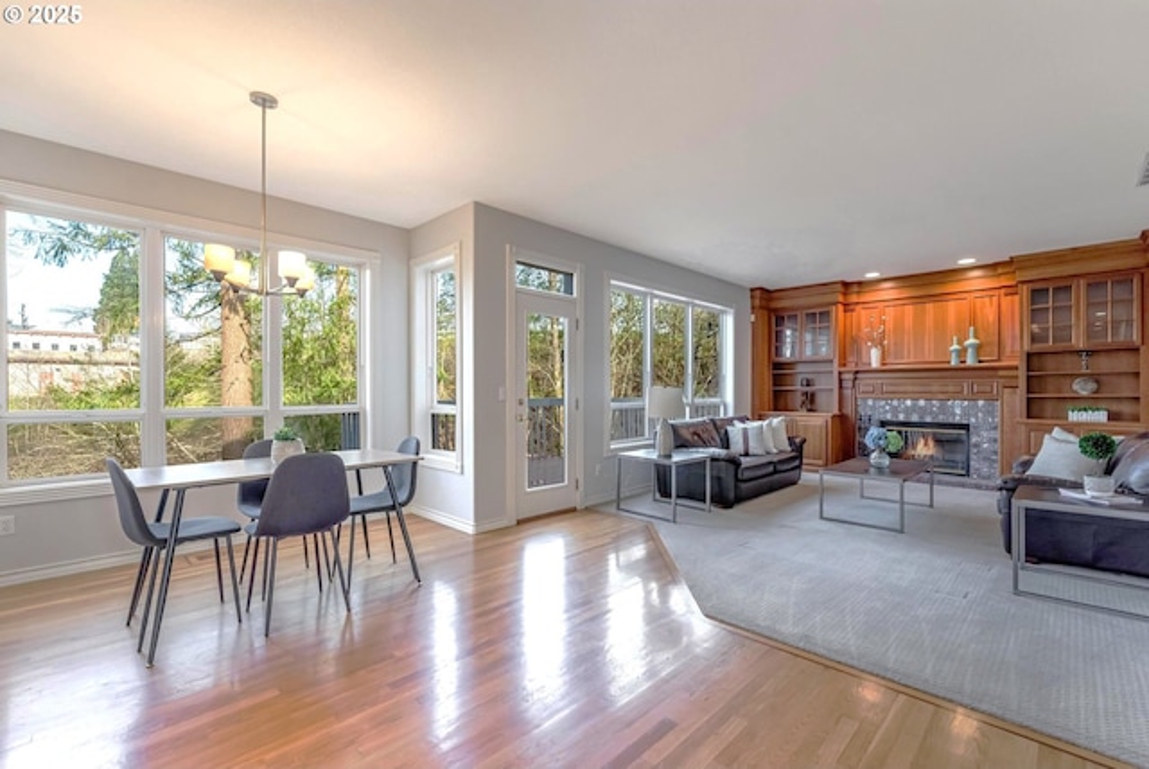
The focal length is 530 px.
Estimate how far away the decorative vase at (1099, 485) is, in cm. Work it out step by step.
Edge pixels: (1082, 485), (1116, 485)
Actual span ≈ 19.9 cm
Span in pixels = 1116 - 1082 = 34 px
Distance from the camera = focal length · actual span / span in pixels = 530 · 19.9 / 34 = 310.2 cm
